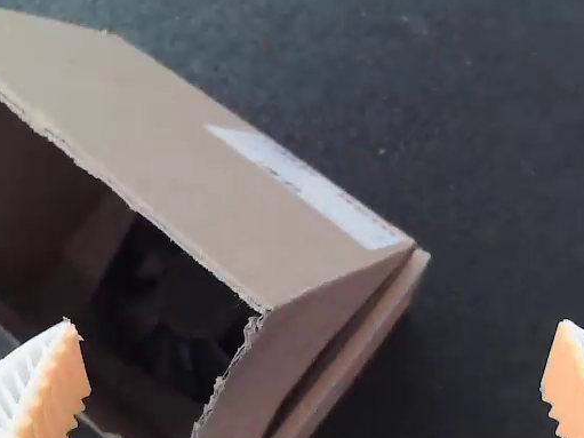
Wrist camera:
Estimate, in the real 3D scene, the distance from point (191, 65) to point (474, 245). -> 19.1 centimeters
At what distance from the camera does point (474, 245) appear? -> 31.1 centimeters
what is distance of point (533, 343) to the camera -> 29.1 centimeters
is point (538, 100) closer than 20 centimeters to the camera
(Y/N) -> N
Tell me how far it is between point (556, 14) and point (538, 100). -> 7.3 centimeters
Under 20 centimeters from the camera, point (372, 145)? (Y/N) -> N
